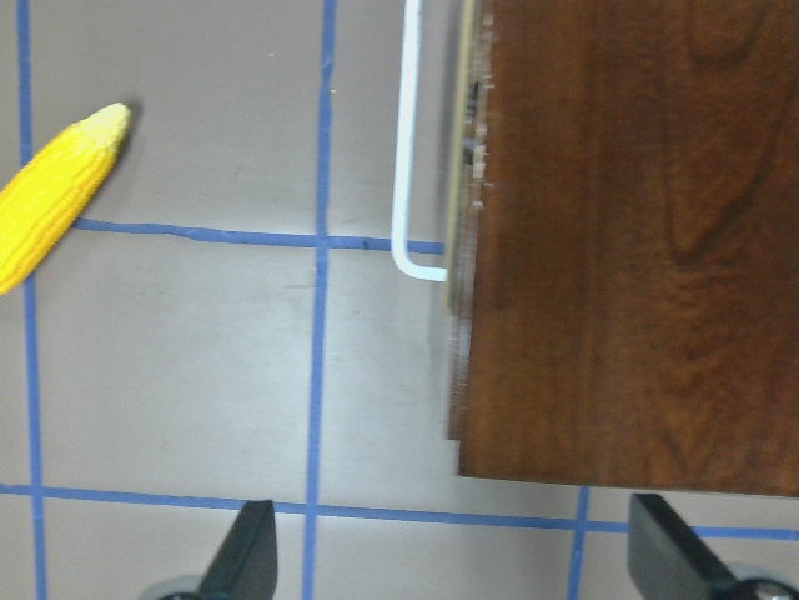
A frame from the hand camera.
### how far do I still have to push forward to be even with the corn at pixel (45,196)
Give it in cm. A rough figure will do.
roughly 28 cm

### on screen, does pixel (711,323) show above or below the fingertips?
above

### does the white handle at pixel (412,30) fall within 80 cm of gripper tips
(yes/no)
yes

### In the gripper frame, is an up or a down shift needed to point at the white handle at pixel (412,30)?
up

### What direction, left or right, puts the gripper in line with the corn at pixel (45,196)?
left

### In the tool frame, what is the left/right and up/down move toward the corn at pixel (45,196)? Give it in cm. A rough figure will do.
left: 28 cm and up: 11 cm

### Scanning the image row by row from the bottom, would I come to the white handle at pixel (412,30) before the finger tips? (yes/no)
no

